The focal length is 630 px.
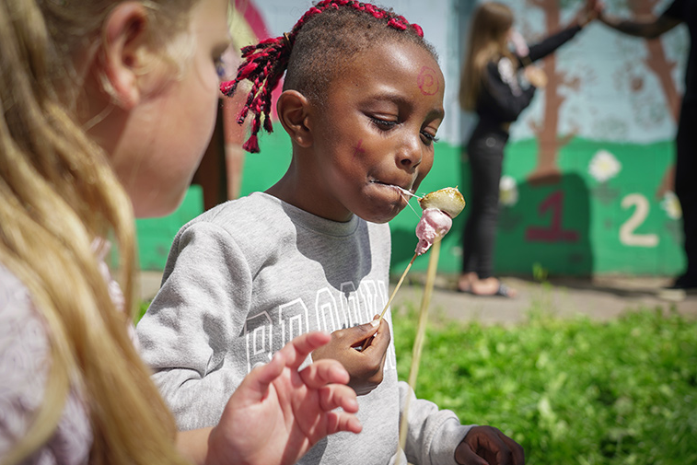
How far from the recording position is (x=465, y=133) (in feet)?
17.8

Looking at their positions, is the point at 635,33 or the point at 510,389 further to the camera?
the point at 635,33

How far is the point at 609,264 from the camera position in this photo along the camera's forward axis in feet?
18.4

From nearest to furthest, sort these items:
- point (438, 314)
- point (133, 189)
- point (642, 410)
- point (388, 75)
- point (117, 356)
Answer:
point (117, 356)
point (133, 189)
point (388, 75)
point (642, 410)
point (438, 314)

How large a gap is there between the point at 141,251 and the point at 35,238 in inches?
190

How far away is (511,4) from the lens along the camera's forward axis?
211 inches

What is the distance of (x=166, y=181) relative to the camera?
1.01 m

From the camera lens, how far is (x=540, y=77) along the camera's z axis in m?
5.14

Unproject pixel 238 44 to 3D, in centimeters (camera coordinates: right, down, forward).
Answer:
(-41, -71, 239)

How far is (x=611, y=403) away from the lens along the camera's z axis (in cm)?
280

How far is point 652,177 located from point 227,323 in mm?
5324

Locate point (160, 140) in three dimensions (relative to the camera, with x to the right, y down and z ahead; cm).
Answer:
(-29, -14, 98)

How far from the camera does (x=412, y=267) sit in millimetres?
5107

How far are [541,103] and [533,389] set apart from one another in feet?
10.8

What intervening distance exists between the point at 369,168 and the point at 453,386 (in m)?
1.83

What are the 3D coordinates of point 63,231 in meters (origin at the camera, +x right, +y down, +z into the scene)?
(-0.36, 0.00, 0.80)

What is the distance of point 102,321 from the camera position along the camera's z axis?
807 millimetres

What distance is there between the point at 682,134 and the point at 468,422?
332 centimetres

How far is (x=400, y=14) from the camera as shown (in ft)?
4.83

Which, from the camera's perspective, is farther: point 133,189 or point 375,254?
point 375,254

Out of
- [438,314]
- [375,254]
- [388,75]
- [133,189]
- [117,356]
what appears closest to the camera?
[117,356]

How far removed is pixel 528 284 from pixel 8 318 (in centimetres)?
499

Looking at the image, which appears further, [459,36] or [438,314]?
[459,36]
